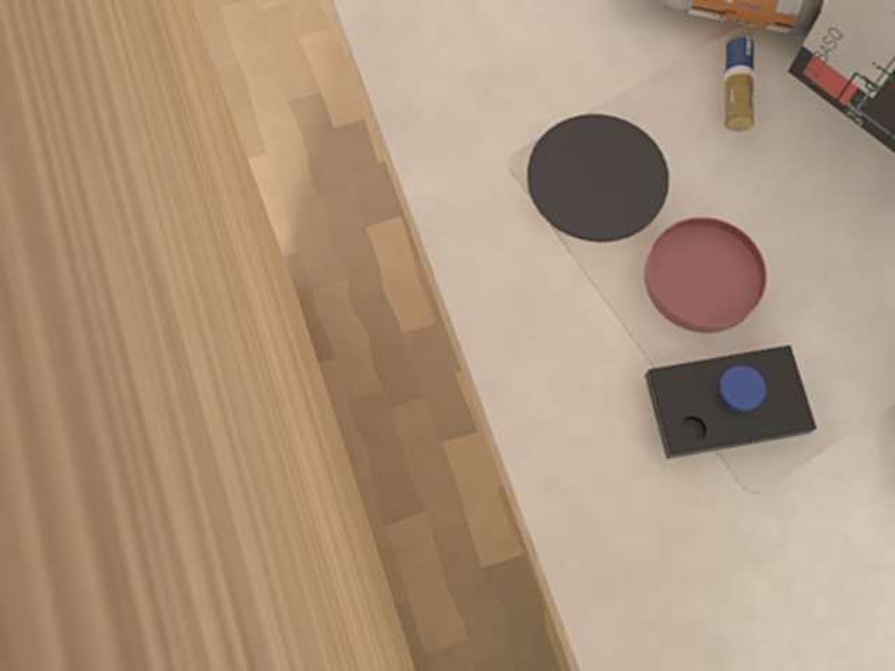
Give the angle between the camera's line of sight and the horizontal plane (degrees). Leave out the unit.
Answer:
70
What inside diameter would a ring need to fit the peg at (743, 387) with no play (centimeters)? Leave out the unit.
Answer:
3.0
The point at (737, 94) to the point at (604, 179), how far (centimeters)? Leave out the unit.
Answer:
11.9
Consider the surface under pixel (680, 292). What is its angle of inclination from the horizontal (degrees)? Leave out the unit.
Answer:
0
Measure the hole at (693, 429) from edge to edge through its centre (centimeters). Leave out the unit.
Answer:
1.8
